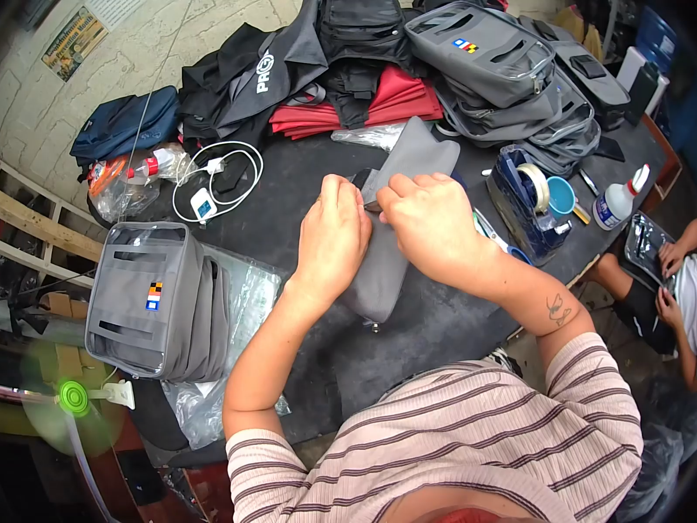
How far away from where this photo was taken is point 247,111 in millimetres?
562

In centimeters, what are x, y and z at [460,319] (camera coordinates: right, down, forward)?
(20.2, 10.3, 44.4)

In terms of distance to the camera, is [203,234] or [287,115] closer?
[287,115]

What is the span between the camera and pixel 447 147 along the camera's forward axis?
0.984 ft

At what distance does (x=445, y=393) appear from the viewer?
0.850 feet

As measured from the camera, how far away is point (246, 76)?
56.8cm

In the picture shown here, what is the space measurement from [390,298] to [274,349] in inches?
5.39

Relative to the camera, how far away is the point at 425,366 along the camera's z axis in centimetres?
43.3

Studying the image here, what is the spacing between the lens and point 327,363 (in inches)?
18.58

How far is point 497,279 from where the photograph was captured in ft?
0.691

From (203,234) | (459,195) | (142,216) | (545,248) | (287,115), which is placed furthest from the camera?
(142,216)

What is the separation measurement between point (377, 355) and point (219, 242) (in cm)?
45.2

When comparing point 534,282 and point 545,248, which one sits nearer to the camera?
point 534,282

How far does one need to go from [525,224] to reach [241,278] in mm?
581

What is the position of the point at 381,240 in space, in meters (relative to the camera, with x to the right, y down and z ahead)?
(0.036, -0.023, 0.293)

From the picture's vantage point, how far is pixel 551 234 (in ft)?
1.135

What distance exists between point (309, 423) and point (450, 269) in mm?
408

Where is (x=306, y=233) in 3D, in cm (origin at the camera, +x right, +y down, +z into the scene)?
(-4.3, -2.9, 26.8)

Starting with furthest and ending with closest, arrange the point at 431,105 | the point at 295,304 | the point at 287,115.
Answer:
1. the point at 287,115
2. the point at 431,105
3. the point at 295,304

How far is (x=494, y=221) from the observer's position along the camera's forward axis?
47.6 centimetres

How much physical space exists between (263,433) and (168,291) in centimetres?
26.3

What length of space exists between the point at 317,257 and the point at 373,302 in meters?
0.083
